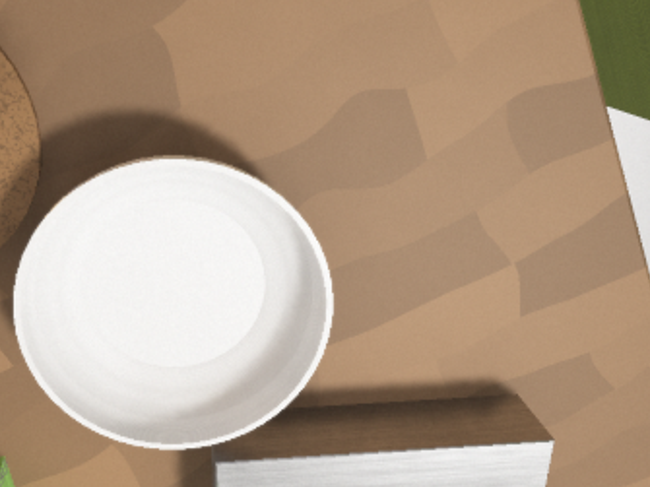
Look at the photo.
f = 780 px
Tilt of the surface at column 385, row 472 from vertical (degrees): 90°
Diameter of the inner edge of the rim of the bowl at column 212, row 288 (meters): 0.099 m
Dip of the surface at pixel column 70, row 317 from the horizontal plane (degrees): 33°
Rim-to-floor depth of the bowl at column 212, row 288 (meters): 0.025 m
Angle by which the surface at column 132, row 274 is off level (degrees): 0°
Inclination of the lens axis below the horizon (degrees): 68°
